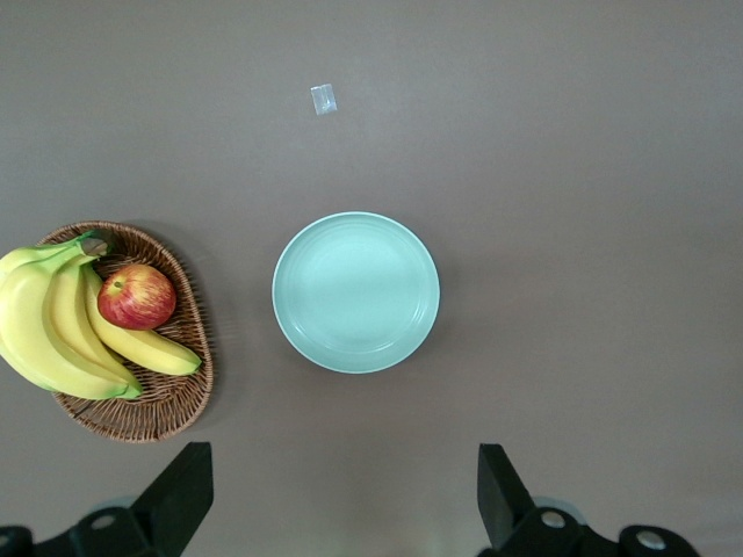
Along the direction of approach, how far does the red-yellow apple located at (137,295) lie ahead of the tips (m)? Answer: 0.321 m
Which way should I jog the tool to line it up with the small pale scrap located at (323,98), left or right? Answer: left
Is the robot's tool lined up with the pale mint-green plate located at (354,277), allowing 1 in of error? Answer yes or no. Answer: no
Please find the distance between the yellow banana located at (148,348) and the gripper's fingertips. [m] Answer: 0.435 m
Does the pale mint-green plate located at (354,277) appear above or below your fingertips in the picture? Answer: above
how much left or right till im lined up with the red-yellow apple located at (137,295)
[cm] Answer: left: 24.6 cm
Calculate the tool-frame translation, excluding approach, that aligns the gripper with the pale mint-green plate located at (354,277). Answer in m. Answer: left: 0.015 m; up: 0.035 m
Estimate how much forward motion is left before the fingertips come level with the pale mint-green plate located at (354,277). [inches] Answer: 15.4 in
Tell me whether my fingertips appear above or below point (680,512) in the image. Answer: above
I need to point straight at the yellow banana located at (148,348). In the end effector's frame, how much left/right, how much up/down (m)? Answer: left: 0.253 m; down: 0.044 m
